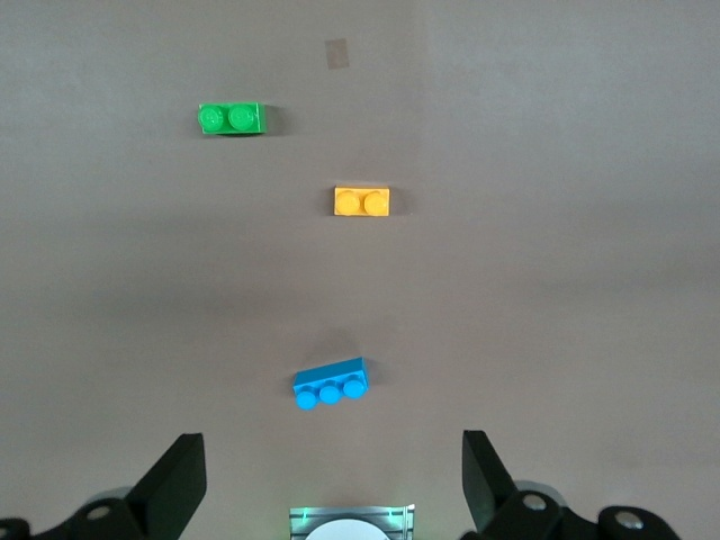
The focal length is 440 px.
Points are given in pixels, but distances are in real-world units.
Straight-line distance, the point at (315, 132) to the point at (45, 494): 67.4 centimetres.
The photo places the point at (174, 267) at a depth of 55.5 centimetres.
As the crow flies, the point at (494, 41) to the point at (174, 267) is 46.8 centimetres.
